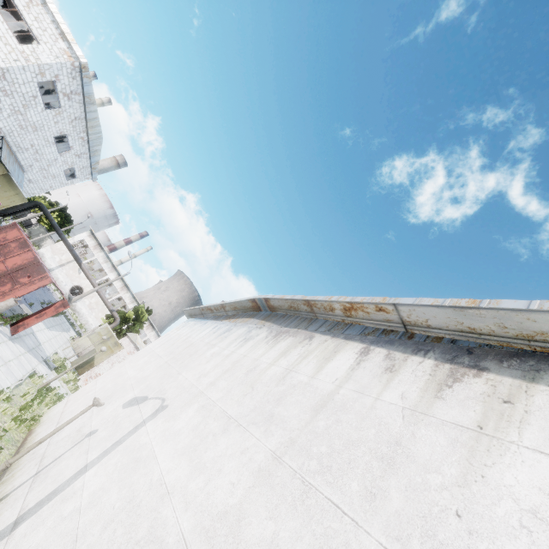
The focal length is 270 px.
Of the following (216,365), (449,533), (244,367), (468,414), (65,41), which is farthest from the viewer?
(65,41)

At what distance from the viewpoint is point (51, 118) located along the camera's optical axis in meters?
20.8

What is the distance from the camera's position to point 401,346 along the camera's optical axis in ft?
14.9

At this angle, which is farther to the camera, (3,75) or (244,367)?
(3,75)

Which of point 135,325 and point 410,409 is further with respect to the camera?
point 135,325

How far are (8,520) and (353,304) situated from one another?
835 centimetres

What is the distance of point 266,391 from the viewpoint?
17.4 ft

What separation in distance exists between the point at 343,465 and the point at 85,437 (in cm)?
790

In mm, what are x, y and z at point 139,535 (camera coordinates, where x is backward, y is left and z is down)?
(-3645, 1794, 3468)

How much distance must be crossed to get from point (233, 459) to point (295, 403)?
1.22 meters

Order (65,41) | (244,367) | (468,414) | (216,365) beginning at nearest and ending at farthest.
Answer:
1. (468,414)
2. (244,367)
3. (216,365)
4. (65,41)

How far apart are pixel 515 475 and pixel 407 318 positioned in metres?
2.57

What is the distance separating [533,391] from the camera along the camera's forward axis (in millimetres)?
2859

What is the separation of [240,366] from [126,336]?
31948mm

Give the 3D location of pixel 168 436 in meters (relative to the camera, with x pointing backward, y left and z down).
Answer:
(-5.55, 2.14, 3.27)

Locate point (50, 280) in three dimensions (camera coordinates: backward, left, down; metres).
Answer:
(-16.31, 13.33, 0.33)

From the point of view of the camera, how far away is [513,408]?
9.20ft

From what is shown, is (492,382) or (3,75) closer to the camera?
(492,382)

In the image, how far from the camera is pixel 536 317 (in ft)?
10.1

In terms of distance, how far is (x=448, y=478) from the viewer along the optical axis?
253 centimetres

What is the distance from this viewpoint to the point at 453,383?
3420 mm

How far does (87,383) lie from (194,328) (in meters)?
14.6

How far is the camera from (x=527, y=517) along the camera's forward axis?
2049 millimetres
